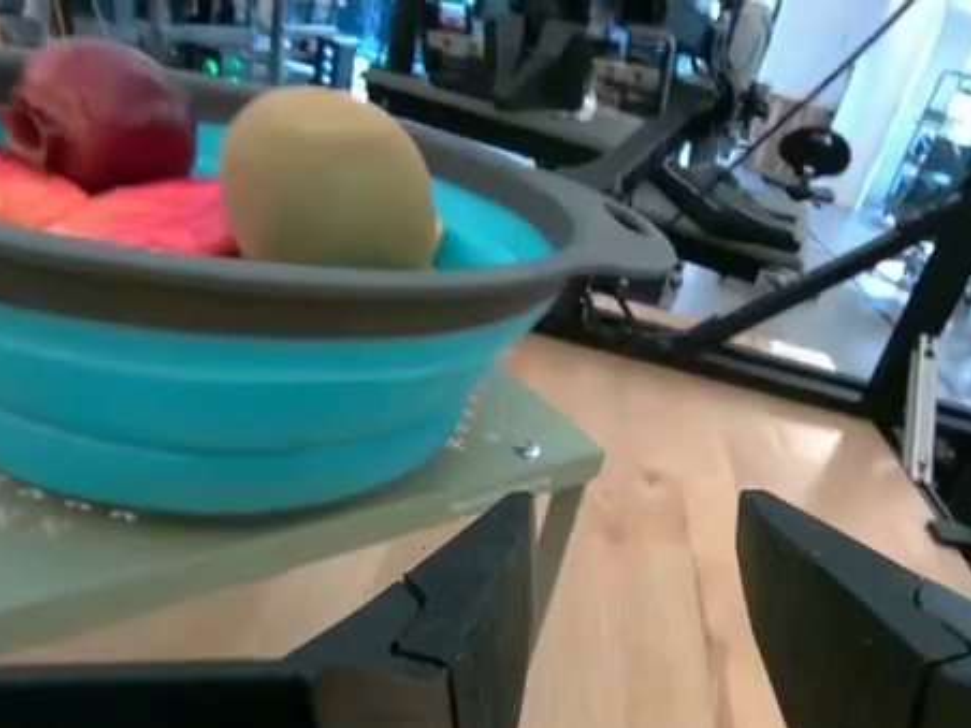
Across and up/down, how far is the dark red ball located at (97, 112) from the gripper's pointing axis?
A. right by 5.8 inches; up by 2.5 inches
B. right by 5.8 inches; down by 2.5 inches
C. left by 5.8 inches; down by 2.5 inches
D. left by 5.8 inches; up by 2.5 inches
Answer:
D. left by 5.8 inches; up by 2.5 inches
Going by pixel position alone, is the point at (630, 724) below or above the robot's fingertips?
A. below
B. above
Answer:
A. below
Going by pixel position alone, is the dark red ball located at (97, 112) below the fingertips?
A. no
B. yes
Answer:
A. no
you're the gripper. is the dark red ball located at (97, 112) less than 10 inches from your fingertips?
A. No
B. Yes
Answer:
B. Yes
